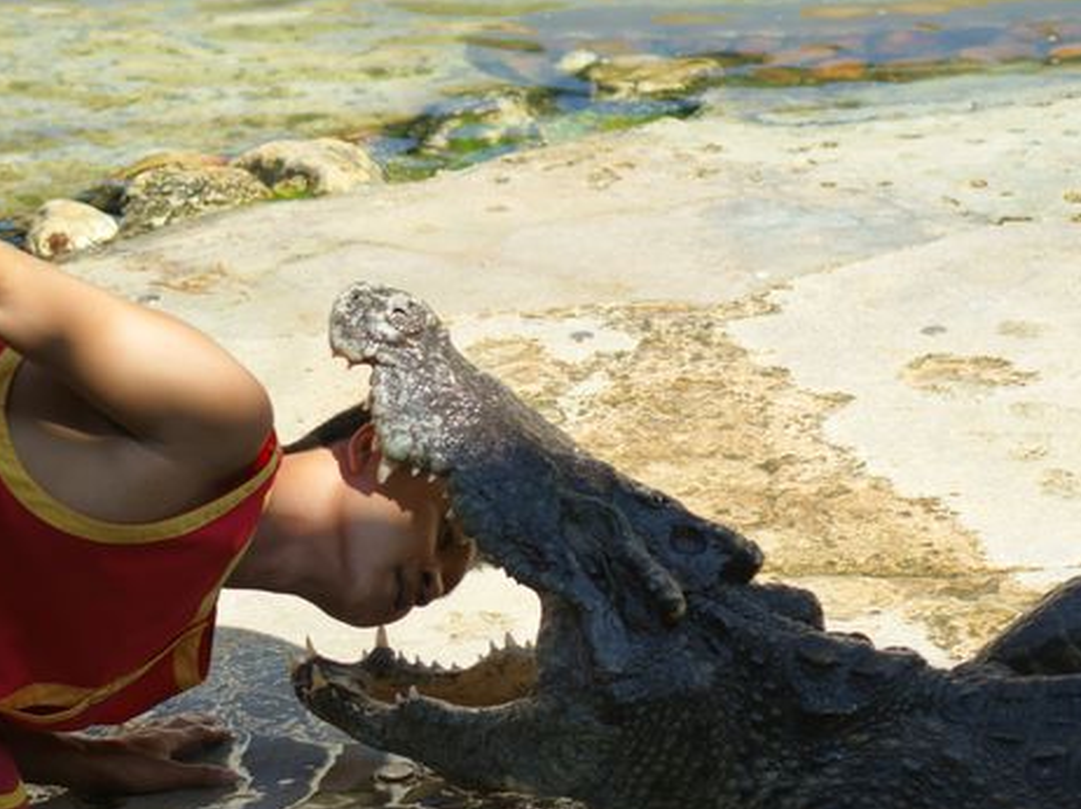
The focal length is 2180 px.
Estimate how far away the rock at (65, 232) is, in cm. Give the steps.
Edge pixels: (25, 230), (119, 230)
Actual size ≈ 27.9 cm
Apparent size = 119 − 25 = 94 px
Depth = focal length × actual size / apparent size = 2180 × 27.9 / 94 = 647.0 cm
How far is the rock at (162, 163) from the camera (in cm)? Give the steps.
Edge pixels: (112, 176), (228, 160)
Actual size ≈ 37.8 cm
Apparent size = √((228 − 112)² + (176 − 160)²) = 117 px
Depth = focal length × actual size / apparent size = 2180 × 37.8 / 117 = 704.3 cm
